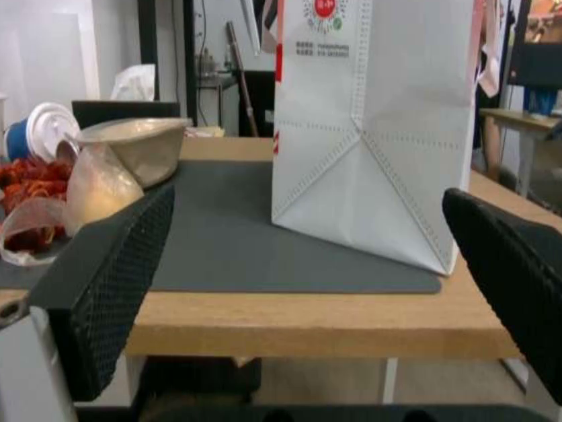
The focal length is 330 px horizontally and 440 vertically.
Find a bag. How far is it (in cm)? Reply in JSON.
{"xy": [379, 98], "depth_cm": 30.6}
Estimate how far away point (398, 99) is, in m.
0.297
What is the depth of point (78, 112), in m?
0.745
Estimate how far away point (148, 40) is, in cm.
95.1
